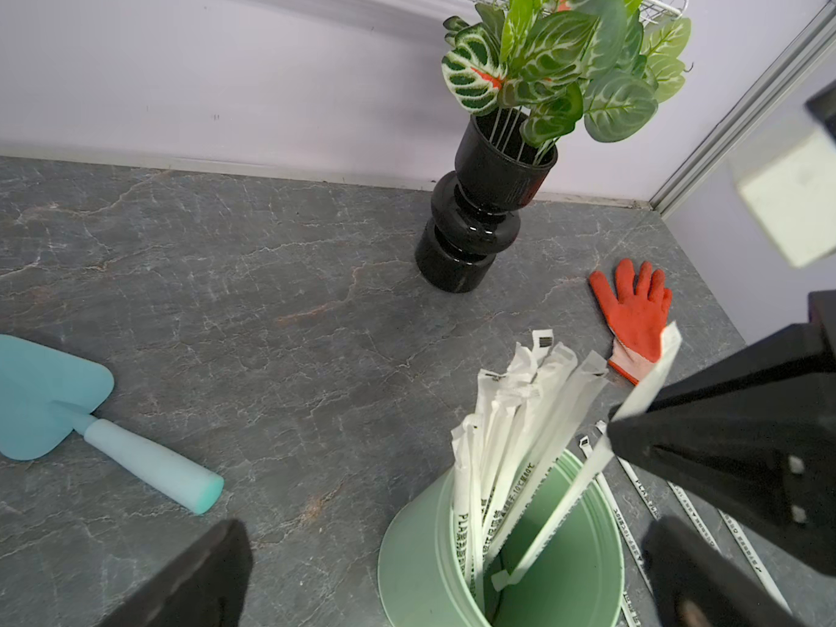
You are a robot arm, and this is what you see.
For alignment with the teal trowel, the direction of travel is left.
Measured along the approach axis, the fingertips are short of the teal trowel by 18.0 centimeters.
